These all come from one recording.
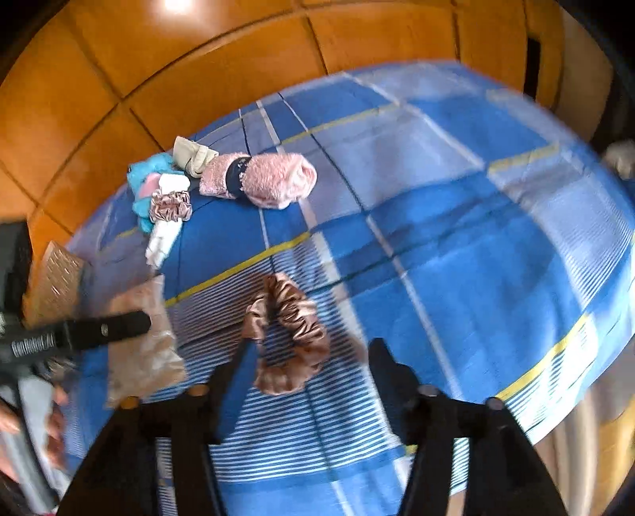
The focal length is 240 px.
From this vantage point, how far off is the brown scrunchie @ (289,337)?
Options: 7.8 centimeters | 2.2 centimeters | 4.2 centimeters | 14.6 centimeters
14.6 centimeters
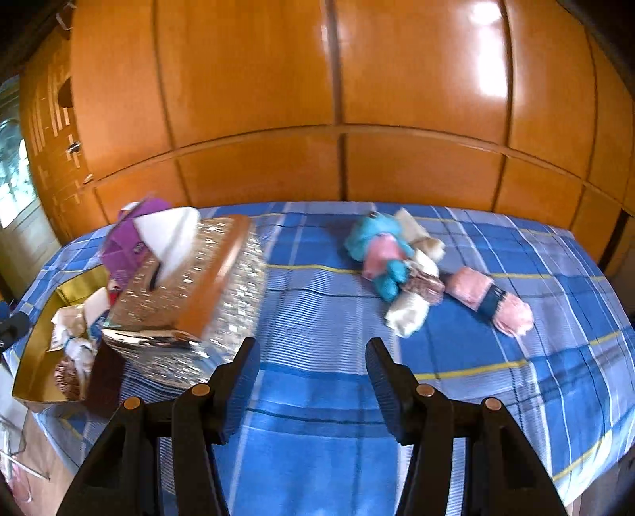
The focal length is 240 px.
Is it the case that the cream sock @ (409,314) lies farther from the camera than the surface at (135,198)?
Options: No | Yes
No
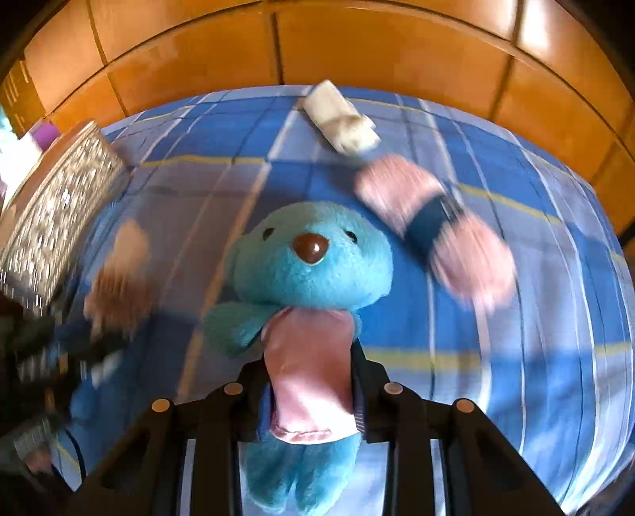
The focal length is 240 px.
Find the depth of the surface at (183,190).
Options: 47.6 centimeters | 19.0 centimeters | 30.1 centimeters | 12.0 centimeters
19.0 centimeters
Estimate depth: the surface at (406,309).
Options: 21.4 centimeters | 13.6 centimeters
13.6 centimeters
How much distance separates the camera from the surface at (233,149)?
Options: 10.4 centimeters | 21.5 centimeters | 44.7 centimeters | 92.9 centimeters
21.5 centimeters
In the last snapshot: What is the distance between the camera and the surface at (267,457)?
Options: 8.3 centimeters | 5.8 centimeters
8.3 centimeters
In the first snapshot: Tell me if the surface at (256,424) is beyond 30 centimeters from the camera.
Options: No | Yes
No
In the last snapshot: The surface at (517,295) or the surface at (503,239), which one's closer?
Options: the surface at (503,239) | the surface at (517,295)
the surface at (517,295)
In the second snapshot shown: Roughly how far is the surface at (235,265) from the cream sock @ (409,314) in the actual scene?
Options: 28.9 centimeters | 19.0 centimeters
19.0 centimeters
